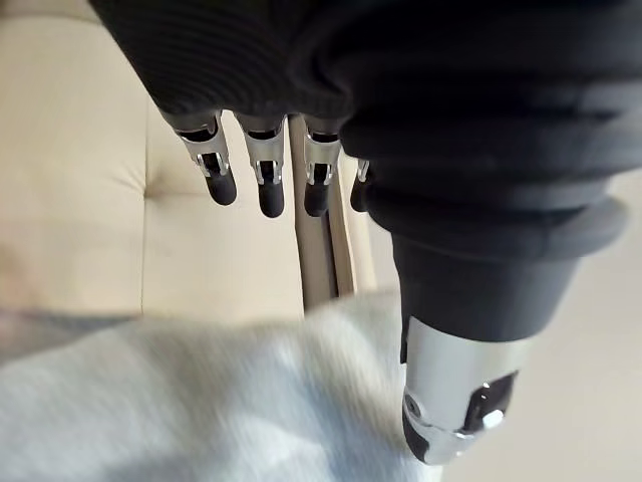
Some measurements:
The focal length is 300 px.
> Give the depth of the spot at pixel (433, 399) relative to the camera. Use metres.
0.082 metres
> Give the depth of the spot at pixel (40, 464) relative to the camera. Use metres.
0.116 metres
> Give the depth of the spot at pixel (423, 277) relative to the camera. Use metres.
0.071 metres
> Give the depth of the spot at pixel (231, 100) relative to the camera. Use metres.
0.080 metres
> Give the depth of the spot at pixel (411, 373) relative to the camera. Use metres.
0.083 metres
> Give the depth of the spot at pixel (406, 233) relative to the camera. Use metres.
0.065 metres
